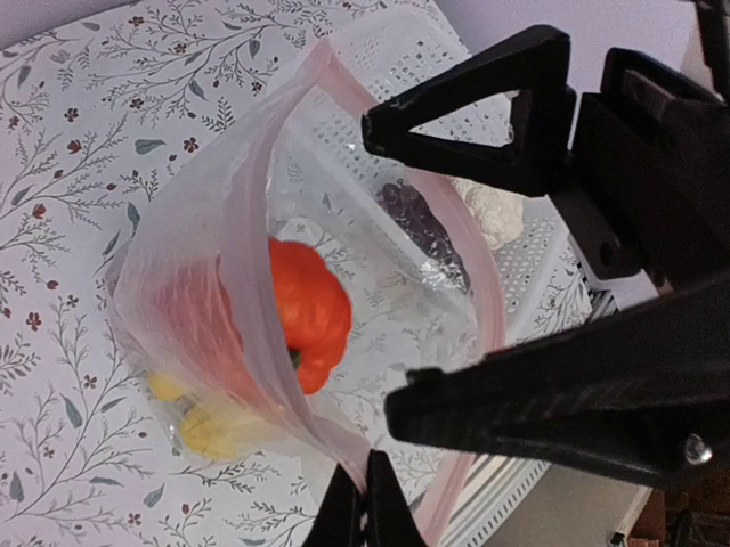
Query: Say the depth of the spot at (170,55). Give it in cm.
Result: 36.3
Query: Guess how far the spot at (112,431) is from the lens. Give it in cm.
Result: 28.6
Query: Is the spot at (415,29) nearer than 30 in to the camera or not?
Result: yep
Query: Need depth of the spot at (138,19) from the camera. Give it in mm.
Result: 348
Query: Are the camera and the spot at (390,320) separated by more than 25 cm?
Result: yep
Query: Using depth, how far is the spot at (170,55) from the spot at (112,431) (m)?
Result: 0.402
